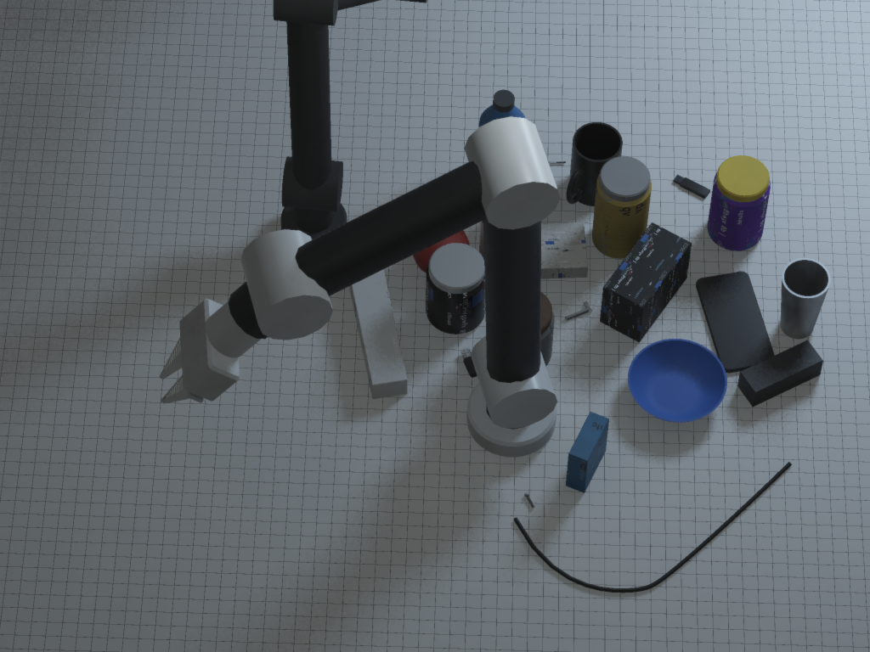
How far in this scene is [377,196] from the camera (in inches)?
172.94

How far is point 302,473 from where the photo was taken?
413.7cm

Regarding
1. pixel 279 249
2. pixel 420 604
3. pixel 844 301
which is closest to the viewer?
pixel 279 249

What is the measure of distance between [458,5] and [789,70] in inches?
19.65

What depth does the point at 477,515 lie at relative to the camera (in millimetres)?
4103

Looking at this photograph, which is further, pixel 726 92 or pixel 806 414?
pixel 726 92

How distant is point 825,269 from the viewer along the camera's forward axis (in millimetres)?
4191

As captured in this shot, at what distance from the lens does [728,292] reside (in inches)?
169.19

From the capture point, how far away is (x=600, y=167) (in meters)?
4.311

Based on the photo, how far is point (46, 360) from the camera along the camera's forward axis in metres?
4.232

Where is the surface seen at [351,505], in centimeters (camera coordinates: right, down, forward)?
(-11.1, 23.9, 411.0)

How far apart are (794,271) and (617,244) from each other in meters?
0.255

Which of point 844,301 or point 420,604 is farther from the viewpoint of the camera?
point 844,301

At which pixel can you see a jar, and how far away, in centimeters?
(455, 289), 417.1 centimeters

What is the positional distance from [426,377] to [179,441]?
34.9 centimetres

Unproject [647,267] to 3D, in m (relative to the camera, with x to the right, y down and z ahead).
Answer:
(0.291, -0.080, 4.223)

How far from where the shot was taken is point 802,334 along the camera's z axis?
4255 millimetres

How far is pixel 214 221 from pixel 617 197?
1.903 feet
